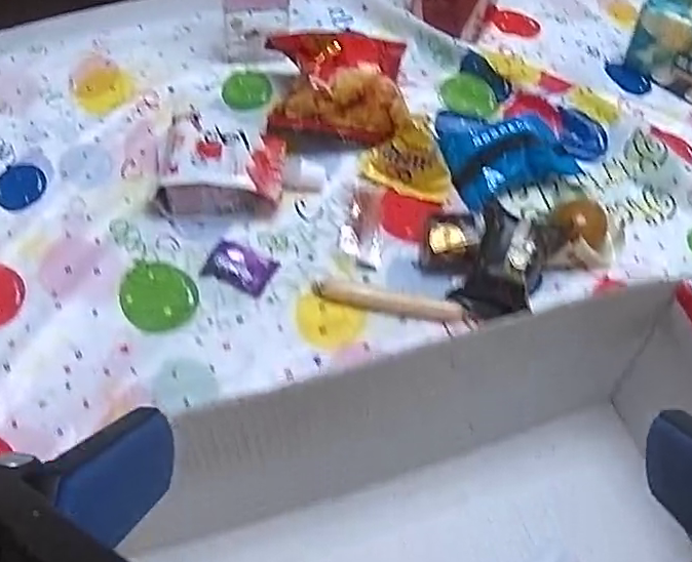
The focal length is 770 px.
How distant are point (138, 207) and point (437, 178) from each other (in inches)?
7.70

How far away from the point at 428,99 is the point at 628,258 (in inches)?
7.55

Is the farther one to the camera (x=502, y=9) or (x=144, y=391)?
(x=502, y=9)

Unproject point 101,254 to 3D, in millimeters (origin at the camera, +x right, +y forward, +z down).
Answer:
(-150, 451, -15)

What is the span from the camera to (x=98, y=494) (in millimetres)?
116

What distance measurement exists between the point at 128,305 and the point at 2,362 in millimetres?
82

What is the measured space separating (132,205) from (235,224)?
0.227ft

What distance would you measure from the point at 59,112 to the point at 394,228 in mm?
263

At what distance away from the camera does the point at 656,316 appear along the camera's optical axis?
1.145 feet

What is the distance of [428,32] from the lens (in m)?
0.589

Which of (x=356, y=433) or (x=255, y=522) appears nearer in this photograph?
(x=356, y=433)

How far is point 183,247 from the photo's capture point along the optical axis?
461mm

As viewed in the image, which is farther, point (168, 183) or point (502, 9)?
point (502, 9)

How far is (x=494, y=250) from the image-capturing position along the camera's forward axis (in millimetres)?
438

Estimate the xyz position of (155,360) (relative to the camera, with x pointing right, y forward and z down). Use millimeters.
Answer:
(-105, 410, 44)

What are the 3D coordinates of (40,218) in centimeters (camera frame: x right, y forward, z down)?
(-19.7, 46.5, -3.8)

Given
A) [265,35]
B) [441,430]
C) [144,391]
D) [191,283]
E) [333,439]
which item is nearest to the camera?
[333,439]

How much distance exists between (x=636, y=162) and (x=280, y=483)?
0.355 metres

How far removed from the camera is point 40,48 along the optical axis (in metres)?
0.574

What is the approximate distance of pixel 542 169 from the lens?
50.0 cm

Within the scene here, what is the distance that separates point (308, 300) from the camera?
443mm

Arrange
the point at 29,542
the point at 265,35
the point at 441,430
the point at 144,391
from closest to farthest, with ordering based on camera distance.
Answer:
1. the point at 29,542
2. the point at 441,430
3. the point at 144,391
4. the point at 265,35

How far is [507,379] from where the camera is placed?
34.5 centimetres
